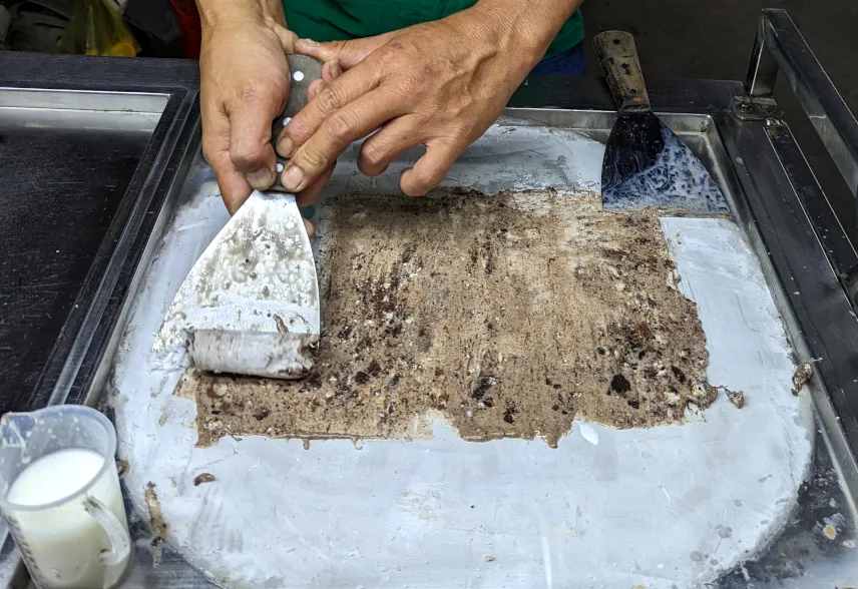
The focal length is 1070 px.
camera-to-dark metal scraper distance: 82cm
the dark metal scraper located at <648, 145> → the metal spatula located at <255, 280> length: 32cm
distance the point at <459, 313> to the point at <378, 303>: 6cm
